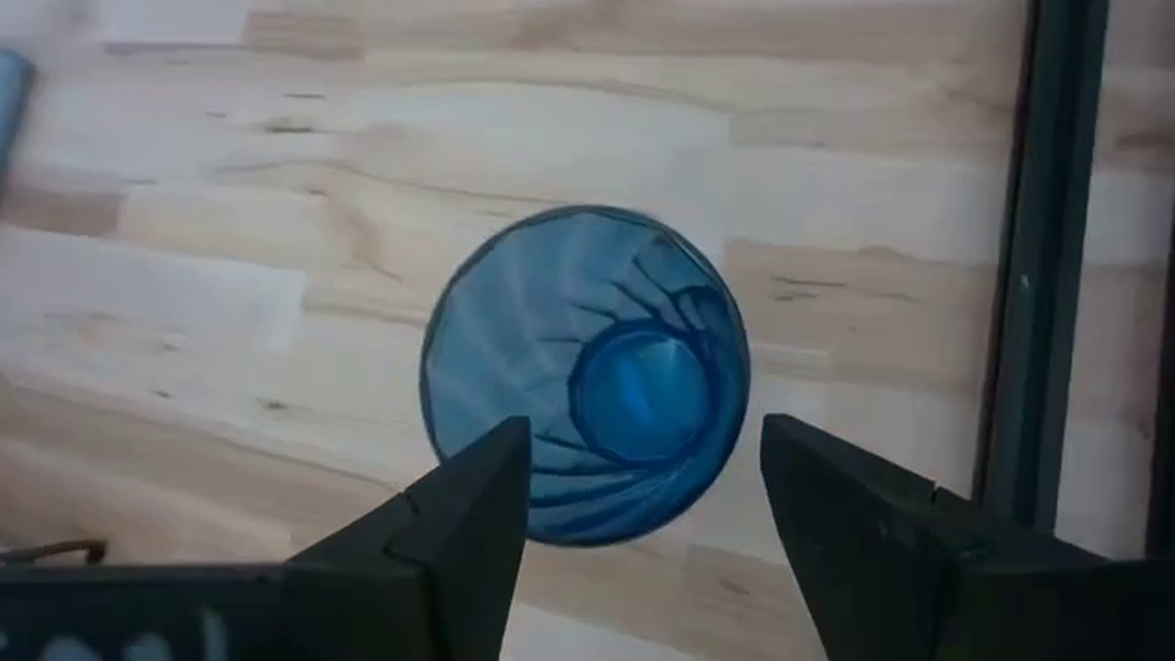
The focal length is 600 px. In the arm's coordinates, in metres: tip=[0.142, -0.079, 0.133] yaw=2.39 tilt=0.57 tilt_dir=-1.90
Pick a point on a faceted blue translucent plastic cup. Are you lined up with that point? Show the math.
Faceted blue translucent plastic cup: at (588, 375)
Where the gripper would land: (674, 432)
Gap right in the image ≈ -0.023 m
Gap up in the image ≈ 0.014 m
Image right, in the arm's axes = (cos(yaw), sin(yaw)) = (cos(2.39), sin(2.39)) = (-0.731, 0.683)
Image up, in the arm's axes = (-sin(yaw), cos(yaw)) = (-0.683, -0.731)
Move = gap right * image right + gap up * image up = -0.023 * (-0.731, 0.683) + 0.014 * (-0.683, -0.731) = (0.007, -0.026) m
Goal = tip + move = (0.142, -0.079) + (0.007, -0.026) = (0.149, -0.105) m
Distance to move = sqrt(0.007^2 + (-0.026)^2) = 0.027 m
Lined up (within 0.02 m)? 0.027 >= 0.02, so no
